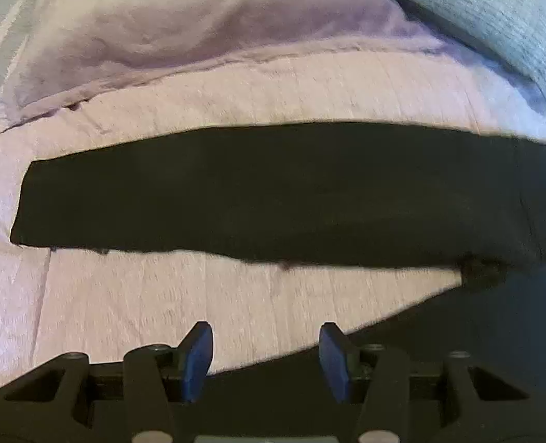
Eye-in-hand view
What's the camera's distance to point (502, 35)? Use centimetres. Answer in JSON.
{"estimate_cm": 49.0}
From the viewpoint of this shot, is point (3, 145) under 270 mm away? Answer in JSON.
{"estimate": false}
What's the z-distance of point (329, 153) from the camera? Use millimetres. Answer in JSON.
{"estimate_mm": 459}
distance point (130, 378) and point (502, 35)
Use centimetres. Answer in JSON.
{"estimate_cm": 66.5}
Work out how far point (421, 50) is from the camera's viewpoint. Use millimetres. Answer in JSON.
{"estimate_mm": 566}
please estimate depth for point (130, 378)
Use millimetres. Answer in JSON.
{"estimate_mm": 84}
